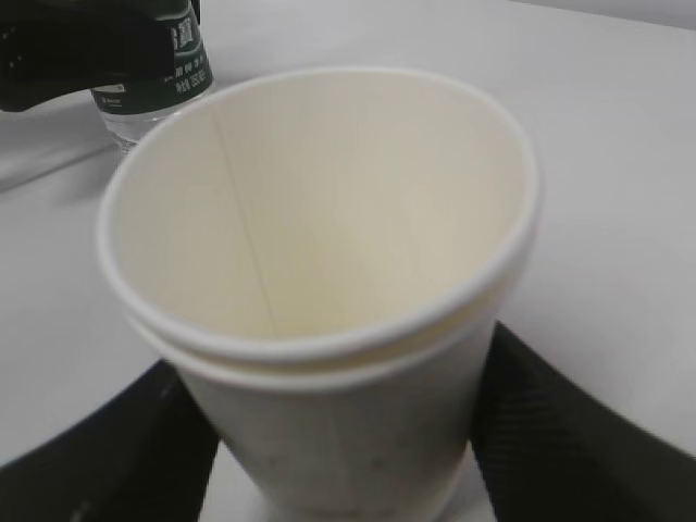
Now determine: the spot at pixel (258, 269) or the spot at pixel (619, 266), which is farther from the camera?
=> spot at pixel (619, 266)
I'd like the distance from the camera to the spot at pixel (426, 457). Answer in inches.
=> 3.8
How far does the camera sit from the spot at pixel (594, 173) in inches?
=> 8.9
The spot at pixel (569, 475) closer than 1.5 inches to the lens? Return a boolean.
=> false
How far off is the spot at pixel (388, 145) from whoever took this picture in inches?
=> 4.3
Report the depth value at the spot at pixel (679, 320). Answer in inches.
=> 6.3
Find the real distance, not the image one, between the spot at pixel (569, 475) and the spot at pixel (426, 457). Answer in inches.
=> 1.1
